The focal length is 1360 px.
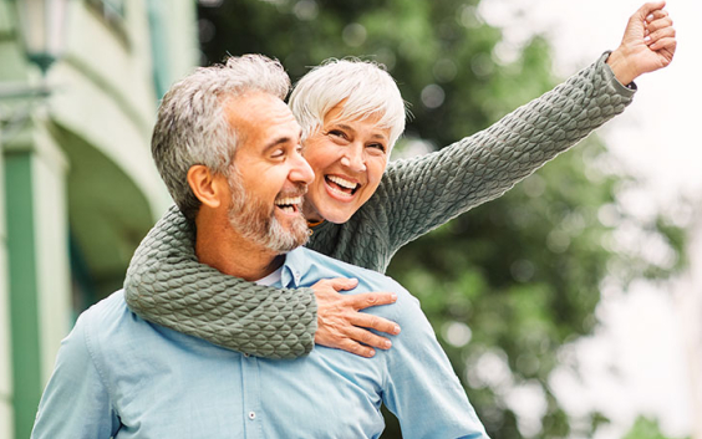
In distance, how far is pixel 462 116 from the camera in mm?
13417

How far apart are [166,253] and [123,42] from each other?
6.46m

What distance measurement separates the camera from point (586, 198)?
44.5 feet

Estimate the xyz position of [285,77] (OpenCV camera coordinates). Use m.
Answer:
(-0.13, -0.27, 2.63)

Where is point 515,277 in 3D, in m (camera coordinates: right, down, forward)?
(1.71, 0.61, 14.16)

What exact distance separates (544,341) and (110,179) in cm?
528

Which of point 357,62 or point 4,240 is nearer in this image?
point 357,62

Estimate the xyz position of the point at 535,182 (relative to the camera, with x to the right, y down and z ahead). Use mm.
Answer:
(1828, -369, 13504)

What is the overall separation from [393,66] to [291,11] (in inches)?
51.7

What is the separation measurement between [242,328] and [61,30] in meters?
3.80

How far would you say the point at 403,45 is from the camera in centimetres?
1257

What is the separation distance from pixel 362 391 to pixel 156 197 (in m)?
7.24

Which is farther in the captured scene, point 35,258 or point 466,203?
point 35,258

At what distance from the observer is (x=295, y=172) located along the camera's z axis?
248 cm

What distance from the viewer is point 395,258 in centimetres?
1339

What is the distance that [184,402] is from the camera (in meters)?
2.48

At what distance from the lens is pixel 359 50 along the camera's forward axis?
1261 centimetres

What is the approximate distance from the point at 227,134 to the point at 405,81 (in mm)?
10706

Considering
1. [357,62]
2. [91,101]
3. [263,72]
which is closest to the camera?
[263,72]

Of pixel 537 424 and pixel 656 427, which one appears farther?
pixel 656 427

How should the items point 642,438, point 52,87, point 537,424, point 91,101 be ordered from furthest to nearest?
point 642,438
point 537,424
point 91,101
point 52,87

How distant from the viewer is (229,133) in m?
2.50

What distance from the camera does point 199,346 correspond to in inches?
99.4
